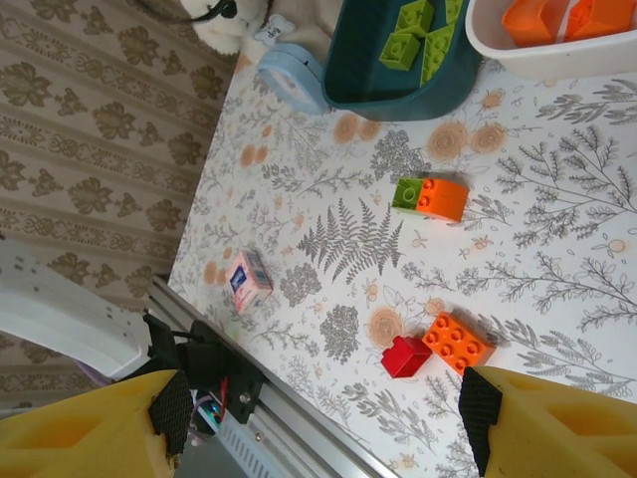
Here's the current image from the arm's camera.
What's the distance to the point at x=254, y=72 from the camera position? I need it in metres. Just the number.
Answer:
0.688
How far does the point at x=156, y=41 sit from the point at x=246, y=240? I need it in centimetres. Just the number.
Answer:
42.6
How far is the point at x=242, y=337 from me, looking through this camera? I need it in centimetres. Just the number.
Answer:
54.7
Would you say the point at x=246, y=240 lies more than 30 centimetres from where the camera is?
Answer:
Yes
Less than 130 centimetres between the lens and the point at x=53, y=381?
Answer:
Yes
